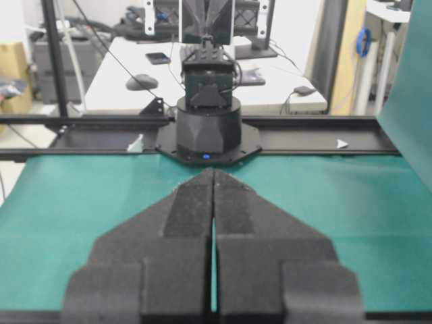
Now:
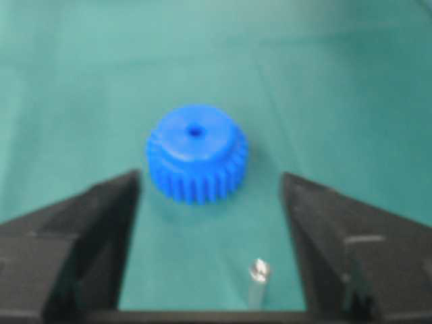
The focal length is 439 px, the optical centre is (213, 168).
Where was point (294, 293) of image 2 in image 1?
out of view
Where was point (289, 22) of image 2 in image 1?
[343, 226]
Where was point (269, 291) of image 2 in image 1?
out of view
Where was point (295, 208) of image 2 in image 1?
on the gripper
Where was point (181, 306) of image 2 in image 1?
out of view
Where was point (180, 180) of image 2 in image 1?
out of view
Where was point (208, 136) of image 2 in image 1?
hidden
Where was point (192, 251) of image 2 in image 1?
out of view
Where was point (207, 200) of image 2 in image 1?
out of view
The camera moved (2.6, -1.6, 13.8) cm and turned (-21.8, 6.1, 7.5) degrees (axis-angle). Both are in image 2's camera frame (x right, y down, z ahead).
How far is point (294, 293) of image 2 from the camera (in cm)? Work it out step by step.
Same point in image 1: out of view, so can't triangulate
Estimated depth ≈ 29.3 cm
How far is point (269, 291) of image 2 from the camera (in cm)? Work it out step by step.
Same point in image 1: out of view, so can't triangulate
Estimated depth ≈ 29.4 cm
